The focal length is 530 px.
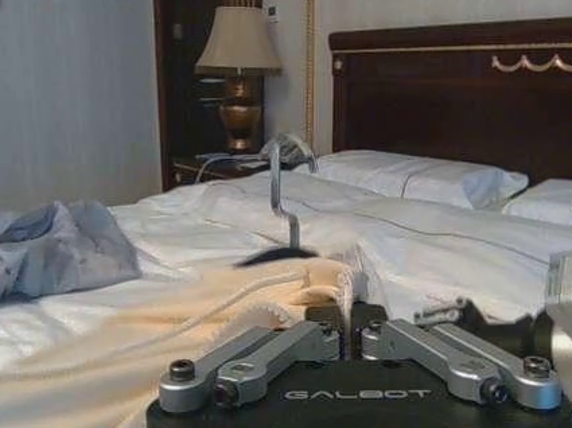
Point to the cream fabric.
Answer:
[151, 362]

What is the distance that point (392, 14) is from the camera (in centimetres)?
219.7

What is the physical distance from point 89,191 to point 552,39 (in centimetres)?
293.2

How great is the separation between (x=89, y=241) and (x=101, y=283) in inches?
5.69

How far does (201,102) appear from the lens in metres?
3.708

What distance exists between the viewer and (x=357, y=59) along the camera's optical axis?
231.1 cm

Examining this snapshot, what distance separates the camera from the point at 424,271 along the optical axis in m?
1.006

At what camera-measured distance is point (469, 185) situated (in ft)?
5.579

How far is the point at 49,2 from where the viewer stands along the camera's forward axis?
319.6 centimetres

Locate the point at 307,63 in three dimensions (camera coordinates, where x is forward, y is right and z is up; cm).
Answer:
(261.9, 10.9, 74.9)

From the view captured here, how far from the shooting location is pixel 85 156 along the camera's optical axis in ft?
11.581

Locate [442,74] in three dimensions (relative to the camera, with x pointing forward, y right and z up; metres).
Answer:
(2.017, 0.609, 0.543)

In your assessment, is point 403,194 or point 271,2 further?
point 271,2

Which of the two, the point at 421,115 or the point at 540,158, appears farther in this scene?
the point at 421,115

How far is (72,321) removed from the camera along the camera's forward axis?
34.97 inches

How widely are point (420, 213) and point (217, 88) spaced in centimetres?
274.0

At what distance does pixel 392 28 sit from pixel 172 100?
1963 mm
